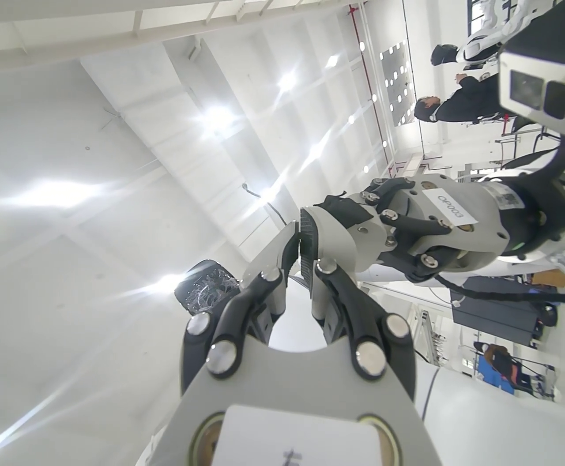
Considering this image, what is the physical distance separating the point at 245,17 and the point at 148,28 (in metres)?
2.262

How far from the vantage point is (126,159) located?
4198 millimetres

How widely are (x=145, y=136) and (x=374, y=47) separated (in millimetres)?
6750

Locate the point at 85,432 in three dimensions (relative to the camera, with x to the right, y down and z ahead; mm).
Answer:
(-3670, 3682, 3300)

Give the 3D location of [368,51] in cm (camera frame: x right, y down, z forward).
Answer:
(213.7, -516.4, 611.7)

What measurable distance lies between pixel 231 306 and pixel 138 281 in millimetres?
5819

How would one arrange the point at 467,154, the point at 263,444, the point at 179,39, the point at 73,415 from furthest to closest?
the point at 467,154 → the point at 179,39 → the point at 73,415 → the point at 263,444

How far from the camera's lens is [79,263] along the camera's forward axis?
149.05 inches

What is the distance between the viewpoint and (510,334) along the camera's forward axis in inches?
146.08

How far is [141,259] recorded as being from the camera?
441.9cm

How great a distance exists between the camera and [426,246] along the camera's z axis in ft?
0.386

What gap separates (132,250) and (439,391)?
18.406 feet

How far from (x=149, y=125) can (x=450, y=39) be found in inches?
281.52

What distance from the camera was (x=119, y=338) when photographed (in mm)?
4161

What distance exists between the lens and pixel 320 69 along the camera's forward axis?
5862 mm

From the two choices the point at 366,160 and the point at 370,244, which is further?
the point at 366,160

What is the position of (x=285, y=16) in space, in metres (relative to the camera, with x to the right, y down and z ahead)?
(-0.377, -5.327, 5.197)

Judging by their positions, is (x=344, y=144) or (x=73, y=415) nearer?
(x=73, y=415)

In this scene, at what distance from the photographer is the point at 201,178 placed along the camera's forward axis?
499.6 centimetres

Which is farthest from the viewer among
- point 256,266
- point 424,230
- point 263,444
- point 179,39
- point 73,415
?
point 179,39

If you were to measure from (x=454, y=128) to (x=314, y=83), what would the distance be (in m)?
4.301

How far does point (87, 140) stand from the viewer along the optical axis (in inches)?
149.45

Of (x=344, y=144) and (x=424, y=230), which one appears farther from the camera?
(x=344, y=144)
